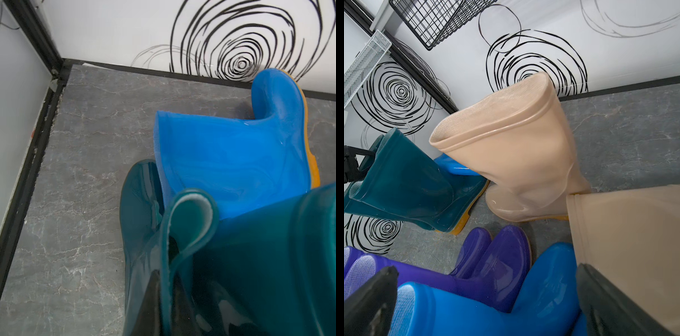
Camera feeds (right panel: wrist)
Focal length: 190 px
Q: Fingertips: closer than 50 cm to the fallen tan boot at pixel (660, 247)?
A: yep
